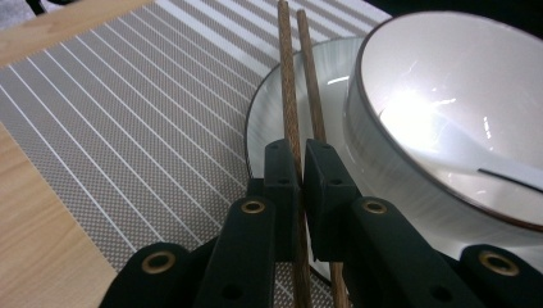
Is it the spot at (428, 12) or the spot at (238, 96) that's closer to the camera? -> The spot at (428, 12), by the look of it.
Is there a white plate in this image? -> yes
